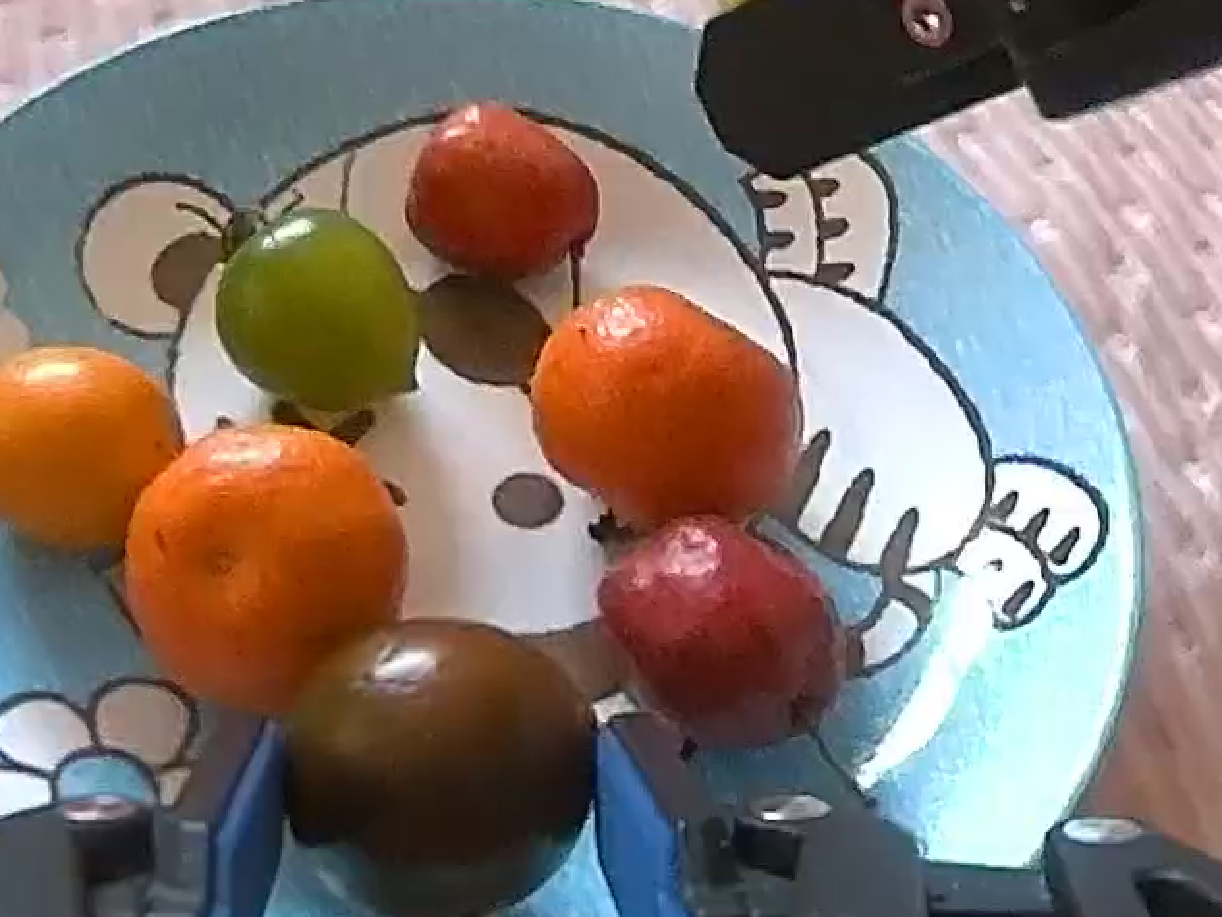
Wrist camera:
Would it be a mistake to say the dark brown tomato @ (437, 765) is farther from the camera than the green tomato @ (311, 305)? yes
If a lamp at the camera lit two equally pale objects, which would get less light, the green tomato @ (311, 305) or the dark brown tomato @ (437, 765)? the green tomato
